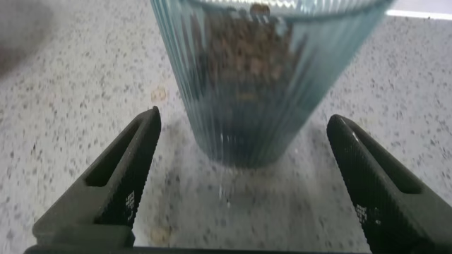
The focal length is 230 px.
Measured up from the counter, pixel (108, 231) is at 7.2cm.
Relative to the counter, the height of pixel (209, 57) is 9.1cm.
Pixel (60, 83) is 0.0cm above the counter.
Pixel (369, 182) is 5.4cm above the counter.
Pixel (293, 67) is 9.1cm above the counter.
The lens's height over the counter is 13.8cm.
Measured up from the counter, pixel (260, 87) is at 8.2cm.
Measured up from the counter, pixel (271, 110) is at 6.8cm.
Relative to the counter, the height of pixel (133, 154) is 5.9cm.
